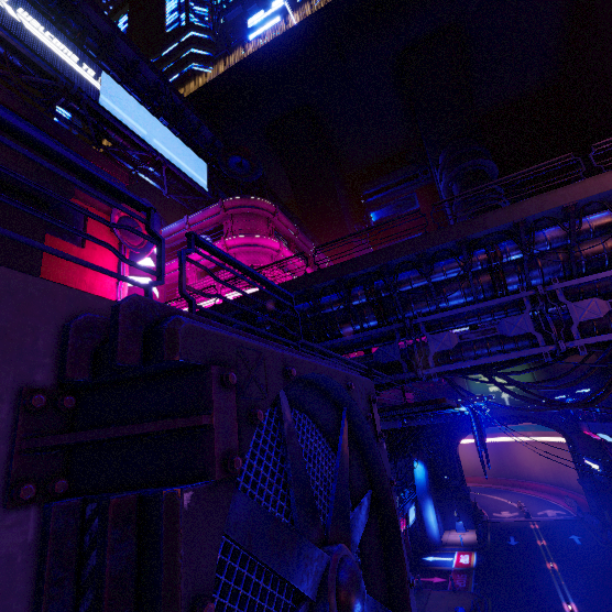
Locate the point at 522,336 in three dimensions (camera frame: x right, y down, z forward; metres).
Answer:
(8.36, 1.19, 13.64)

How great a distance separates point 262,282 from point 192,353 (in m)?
3.55

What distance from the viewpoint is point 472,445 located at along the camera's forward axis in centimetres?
7128

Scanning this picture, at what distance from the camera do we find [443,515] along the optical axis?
42.1 m

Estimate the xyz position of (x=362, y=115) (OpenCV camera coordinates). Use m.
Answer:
(10.56, -35.59, 67.07)

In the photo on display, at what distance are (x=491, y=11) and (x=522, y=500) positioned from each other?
72.5 metres

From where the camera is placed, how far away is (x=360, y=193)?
7235 cm

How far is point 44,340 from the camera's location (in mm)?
2227

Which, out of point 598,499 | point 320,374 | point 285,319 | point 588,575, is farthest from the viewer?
point 598,499

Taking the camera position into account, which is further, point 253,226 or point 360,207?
point 360,207

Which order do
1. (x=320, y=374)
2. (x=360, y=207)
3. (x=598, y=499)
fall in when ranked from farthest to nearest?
(x=360, y=207) > (x=598, y=499) > (x=320, y=374)

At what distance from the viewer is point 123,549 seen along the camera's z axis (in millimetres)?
1572

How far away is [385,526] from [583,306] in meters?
12.3

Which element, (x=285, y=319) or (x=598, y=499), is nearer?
(x=285, y=319)

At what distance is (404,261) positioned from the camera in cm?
1468

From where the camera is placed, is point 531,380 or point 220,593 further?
point 531,380

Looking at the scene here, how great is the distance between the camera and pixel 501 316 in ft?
46.8

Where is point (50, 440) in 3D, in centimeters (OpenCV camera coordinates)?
(-142, 75, 193)

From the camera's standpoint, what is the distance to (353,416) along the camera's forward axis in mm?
4561

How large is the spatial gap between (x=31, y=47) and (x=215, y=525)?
35.1 meters

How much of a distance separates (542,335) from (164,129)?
37535mm

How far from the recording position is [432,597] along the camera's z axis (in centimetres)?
2570

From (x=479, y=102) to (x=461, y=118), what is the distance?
49.3ft
